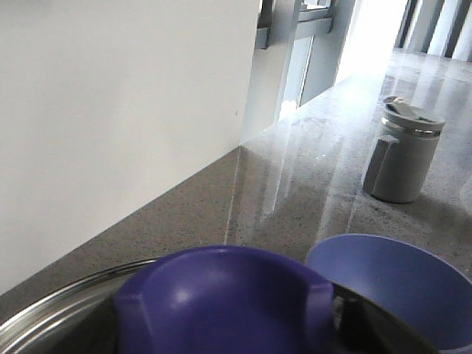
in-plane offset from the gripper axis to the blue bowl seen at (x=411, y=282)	Right: 0.172 metres, then down: 0.155 metres
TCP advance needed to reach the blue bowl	0.283 metres
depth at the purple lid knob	0.107 metres
